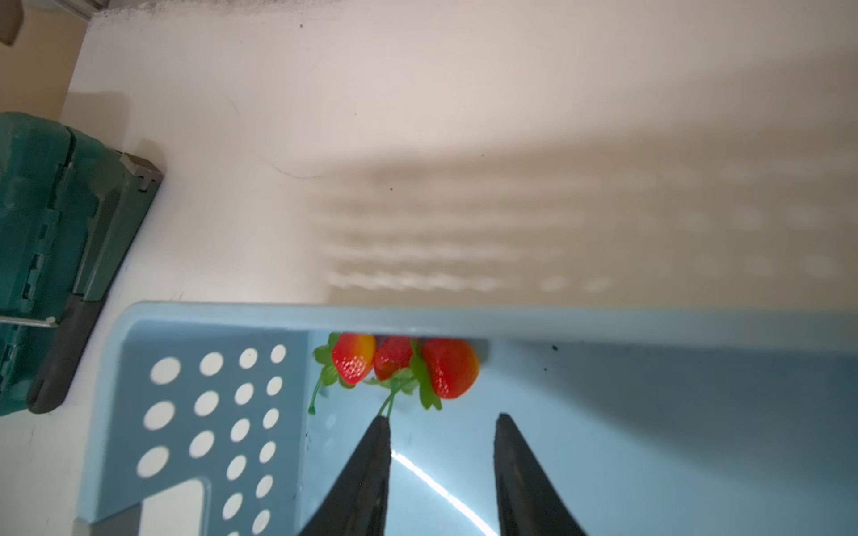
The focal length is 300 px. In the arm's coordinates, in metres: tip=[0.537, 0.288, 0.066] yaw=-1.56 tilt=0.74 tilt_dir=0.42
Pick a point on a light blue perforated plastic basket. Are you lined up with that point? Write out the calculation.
Light blue perforated plastic basket: pixel (686, 419)
Going straight down, the gripper lands at: (466, 403)
Offset right in the picture ≈ 0.084 m
Offset up in the picture ≈ 0.001 m
Picture right, in the arm's axes = (cos(yaw), sin(yaw)) = (cos(-1.56), sin(-1.56)) = (0.011, -1.000)
Picture up, in the arm's axes = (-sin(yaw), cos(yaw)) = (1.000, 0.011)
Move = offset right × picture right + offset up × picture up = 0.084 × (0.011, -1.000) + 0.001 × (1.000, 0.011) = (0.002, -0.084) m
Goal = tip + move = (0.537, 0.288) + (0.002, -0.084) = (0.539, 0.204) m
Distance to move = √(0.002² + (-0.084)²) = 0.084 m
Lined up (within 0.02 m)? 0.084 ≥ 0.02, so no
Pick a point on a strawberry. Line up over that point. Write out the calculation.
Strawberry: pixel (451, 360)
Going straight down, the gripper lands at: (466, 403)
Offset right in the picture ≈ -0.002 m
Offset up in the picture ≈ 0.019 m
Picture right, in the arm's axes = (cos(yaw), sin(yaw)) = (cos(-1.56), sin(-1.56)) = (0.011, -1.000)
Picture up, in the arm's axes = (-sin(yaw), cos(yaw)) = (1.000, 0.011)
Move = offset right × picture right + offset up × picture up = -0.002 × (0.011, -1.000) + 0.019 × (1.000, 0.011) = (0.019, 0.002) m
Goal = tip + move = (0.537, 0.288) + (0.019, 0.002) = (0.556, 0.290) m
Distance to move = √(0.019² + 0.002²) = 0.019 m
Lined up before moving (within 0.02 m)? 0.019 < 0.02, so yes
